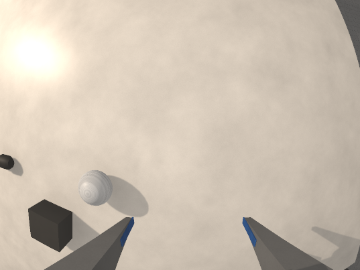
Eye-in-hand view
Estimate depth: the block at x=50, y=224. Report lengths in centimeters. About 17.7 cm from the camera.
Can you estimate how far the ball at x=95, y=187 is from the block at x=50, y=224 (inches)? approx 3.6 in
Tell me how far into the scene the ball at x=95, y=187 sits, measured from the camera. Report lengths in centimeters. That's 17.5 cm.
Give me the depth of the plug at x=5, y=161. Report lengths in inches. Somewhere near 7.6 in.
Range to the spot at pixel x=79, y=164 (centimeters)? Approximately 21.1 cm.
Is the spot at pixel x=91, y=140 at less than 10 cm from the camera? No
